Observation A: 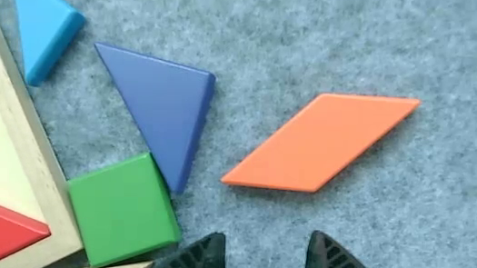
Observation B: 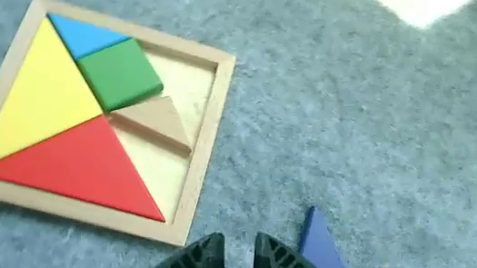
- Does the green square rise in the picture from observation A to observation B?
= yes
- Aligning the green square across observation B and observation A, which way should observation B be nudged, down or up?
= down
